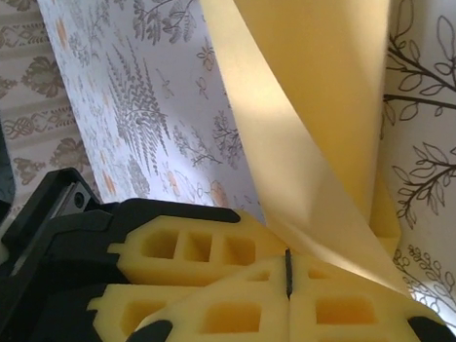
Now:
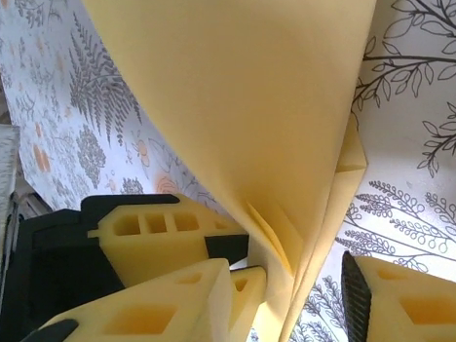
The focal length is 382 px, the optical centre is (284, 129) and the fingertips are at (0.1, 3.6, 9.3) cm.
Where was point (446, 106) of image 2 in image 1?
[413, 151]
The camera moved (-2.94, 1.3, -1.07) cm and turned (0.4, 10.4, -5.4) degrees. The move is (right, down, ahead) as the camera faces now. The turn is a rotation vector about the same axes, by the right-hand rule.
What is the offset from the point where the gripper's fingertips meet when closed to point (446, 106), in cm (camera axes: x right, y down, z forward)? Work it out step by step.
In image 1: (413, 151)
Lens distortion: small
With the camera's turn undone = (413, 151) rotated by (-0.4, -10.4, 5.4) degrees = (337, 161)
Disparity in x = 337 - 446 = -109 px
Pixels from centre = 337 - 284 = 53 px
Depth = (focal length * move right - pixels from centre * move ahead) / disparity = (382 * (-2.94) - 53 * (-1.07)) / (-109) = (-1123.08 - (-56.71)) / (-109) = -1066.37 / (-109) = 9.8 cm
Right of the camera = (x - centre x) * depth / focal length = (446 - 284) * 9.8 / 382 = 4.2 cm
Down from the camera = (y - centre y) * depth / focal length = (106 - 129) * 9.8 / 382 = -0.6 cm
From the fingertips = (right, down, depth) - fingertips = (4.2, -0.6, 9.8) - (0.1, 3.6, 9.3) = (4.1, -4.2, 0.5) cm
Between the fingers? no
